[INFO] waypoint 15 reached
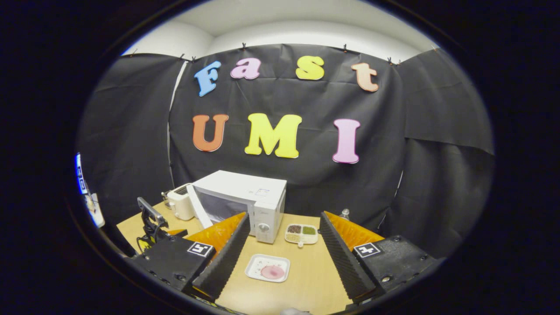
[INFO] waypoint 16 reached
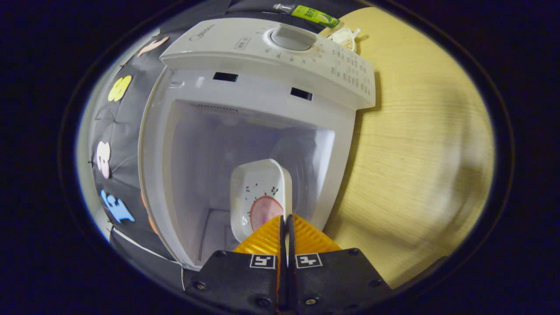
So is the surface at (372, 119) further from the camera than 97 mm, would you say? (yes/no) Yes
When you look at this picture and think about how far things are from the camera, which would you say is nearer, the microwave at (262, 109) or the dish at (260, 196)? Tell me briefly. The microwave.
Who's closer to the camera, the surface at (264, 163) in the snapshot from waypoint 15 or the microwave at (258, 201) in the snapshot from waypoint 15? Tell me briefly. the microwave at (258, 201) in the snapshot from waypoint 15
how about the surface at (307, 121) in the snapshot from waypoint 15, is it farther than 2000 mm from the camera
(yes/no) No
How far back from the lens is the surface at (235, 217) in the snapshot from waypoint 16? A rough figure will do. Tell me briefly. It's 204 mm away.
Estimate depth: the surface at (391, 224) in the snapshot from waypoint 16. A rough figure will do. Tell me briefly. It's about 96 mm away.
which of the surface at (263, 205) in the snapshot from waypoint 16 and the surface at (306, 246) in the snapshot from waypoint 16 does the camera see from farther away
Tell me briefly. That would be the surface at (263, 205) in the snapshot from waypoint 16.
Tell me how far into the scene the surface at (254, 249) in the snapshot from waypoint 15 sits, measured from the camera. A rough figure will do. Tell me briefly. It's roughly 469 mm from the lens.
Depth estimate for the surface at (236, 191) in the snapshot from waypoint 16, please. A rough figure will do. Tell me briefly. 221 mm.
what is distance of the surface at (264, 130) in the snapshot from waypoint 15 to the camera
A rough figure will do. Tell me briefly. The depth is 872 mm.
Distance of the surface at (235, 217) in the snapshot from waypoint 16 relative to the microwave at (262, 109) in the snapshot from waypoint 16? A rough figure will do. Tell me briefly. Around 190 mm, point to point.
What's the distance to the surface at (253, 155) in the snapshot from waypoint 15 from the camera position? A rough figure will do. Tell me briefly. Roughly 899 mm.
